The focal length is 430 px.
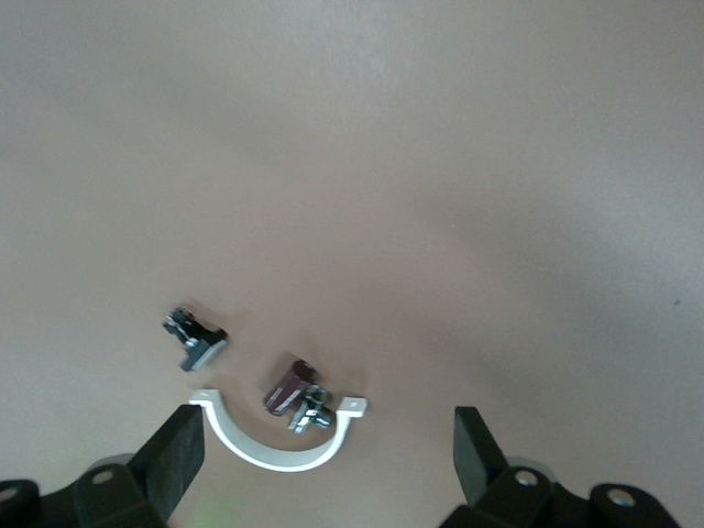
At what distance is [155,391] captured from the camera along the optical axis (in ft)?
1.678

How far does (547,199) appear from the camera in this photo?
360 millimetres

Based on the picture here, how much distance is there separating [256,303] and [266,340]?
44 millimetres

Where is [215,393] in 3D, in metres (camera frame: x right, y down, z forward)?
(-0.162, 0.143, 0.489)

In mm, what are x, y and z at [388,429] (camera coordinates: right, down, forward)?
(37, 177, 467)

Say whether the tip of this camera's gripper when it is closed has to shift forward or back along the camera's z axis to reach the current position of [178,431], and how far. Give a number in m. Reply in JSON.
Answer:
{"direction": "back", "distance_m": 0.035}

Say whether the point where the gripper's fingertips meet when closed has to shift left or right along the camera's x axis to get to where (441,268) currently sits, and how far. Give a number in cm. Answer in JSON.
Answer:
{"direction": "right", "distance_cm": 9.0}

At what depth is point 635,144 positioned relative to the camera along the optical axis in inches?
13.18

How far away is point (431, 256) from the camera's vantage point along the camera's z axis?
1.295 feet

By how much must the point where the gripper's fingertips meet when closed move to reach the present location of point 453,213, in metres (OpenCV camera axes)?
(0.098, -0.111, 0.214)

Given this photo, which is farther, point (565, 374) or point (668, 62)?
point (565, 374)

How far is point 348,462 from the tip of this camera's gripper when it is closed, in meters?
0.367

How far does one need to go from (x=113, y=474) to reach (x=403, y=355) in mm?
347

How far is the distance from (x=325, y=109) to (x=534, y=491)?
1.108 ft

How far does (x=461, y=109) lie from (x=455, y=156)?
0.125 ft

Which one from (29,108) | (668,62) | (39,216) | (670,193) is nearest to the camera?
(668,62)

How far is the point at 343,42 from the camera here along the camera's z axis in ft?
1.145

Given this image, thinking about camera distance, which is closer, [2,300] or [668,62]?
[668,62]

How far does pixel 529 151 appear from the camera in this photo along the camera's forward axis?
350mm

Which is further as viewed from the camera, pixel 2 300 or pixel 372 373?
pixel 2 300

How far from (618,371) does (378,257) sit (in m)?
0.249

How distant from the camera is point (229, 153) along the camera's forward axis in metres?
0.398

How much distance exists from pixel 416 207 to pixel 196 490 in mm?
467

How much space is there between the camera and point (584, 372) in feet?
1.325

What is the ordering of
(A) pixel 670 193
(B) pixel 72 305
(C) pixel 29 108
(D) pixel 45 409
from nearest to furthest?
1. (A) pixel 670 193
2. (C) pixel 29 108
3. (B) pixel 72 305
4. (D) pixel 45 409

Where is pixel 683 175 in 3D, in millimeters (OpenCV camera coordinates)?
(260, -74, 335)

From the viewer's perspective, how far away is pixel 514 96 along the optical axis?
33.9 cm
